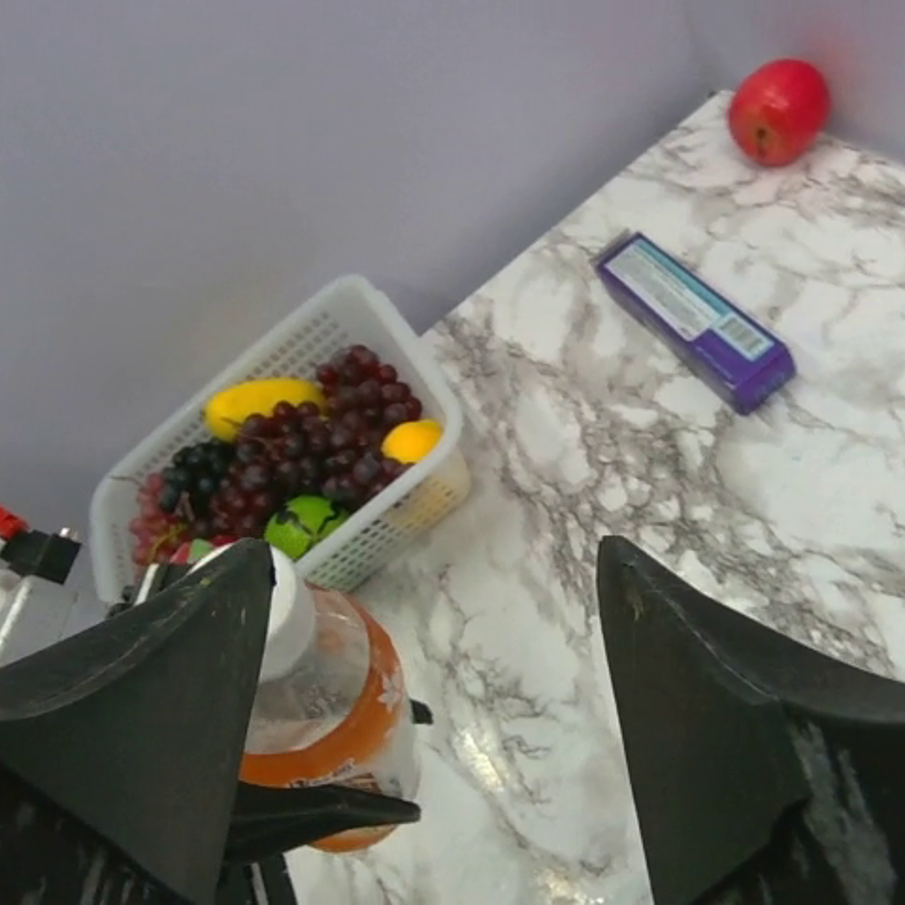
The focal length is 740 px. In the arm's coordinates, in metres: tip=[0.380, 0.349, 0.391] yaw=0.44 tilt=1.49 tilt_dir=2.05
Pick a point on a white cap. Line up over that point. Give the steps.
White cap: pixel (293, 604)
Going straight down, the gripper lands at: (733, 818)
Offset right in the image ~ -0.044 m
Offset up in the image ~ 0.002 m
Image right, in the arm's axes = (cos(yaw), sin(yaw)) = (cos(0.44), sin(0.44)) = (0.905, 0.426)
Image up, in the arm's axes = (-sin(yaw), cos(yaw)) = (-0.426, 0.905)
Move = offset right * image right + offset up * image up = -0.044 * (0.905, 0.426) + 0.002 * (-0.426, 0.905) = (-0.041, -0.017) m
New position = tip + move = (0.380, 0.349) + (-0.041, -0.017) = (0.339, 0.332) m
Distance to move = sqrt((-0.041)**2 + (-0.017)**2) = 0.044 m
Lined up already (within 0.02 m)? 0.044 >= 0.02, so no
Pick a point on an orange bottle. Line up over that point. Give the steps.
Orange bottle: pixel (330, 707)
Going straight down, the gripper lands at: (733, 818)
Offset right in the image ~ -0.058 m
Offset up in the image ~ -0.010 m, after correcting for the viewing angle (in raw pixels, the point is above the landing spot)
Image right, in the arm's axes = (cos(yaw), sin(yaw)) = (cos(0.44), sin(0.44)) = (0.905, 0.426)
Image up, in the arm's axes = (-sin(yaw), cos(yaw)) = (-0.426, 0.905)
Move = offset right * image right + offset up * image up = -0.058 * (0.905, 0.426) + (-0.010) * (-0.426, 0.905) = (-0.048, -0.034) m
New position = tip + move = (0.380, 0.349) + (-0.048, -0.034) = (0.332, 0.315) m
Distance to move = sqrt((-0.048)**2 + (-0.034)**2) = 0.059 m
Lined up already (within 0.02 m)? 0.059 >= 0.02, so no
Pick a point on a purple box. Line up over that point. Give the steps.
Purple box: pixel (728, 349)
Going straight down, the gripper lands at: (733, 818)
Offset right in the image ~ 0.066 m
Offset up in the image ~ 0.296 m
Image right, in the arm's axes = (cos(yaw), sin(yaw)) = (cos(0.44), sin(0.44)) = (0.905, 0.426)
Image up, in the arm's axes = (-sin(yaw), cos(yaw)) = (-0.426, 0.905)
Move = offset right * image right + offset up * image up = 0.066 * (0.905, 0.426) + 0.296 * (-0.426, 0.905) = (-0.066, 0.296) m
New position = tip + move = (0.380, 0.349) + (-0.066, 0.296) = (0.314, 0.645) m
Distance to move = sqrt((-0.066)**2 + 0.296**2) = 0.303 m
Lined up already (within 0.02 m)? 0.303 >= 0.02, so no
